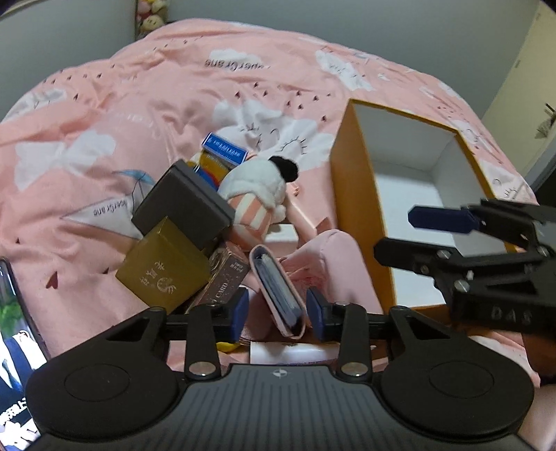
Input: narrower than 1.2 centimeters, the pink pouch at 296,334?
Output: Nope
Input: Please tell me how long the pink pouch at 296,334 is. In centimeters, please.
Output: ~8.1 centimeters
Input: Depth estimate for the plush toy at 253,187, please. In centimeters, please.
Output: ~26.5 centimeters
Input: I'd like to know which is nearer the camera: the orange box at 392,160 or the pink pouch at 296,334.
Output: The pink pouch
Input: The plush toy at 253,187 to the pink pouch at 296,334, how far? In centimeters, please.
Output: ~15.1 centimeters
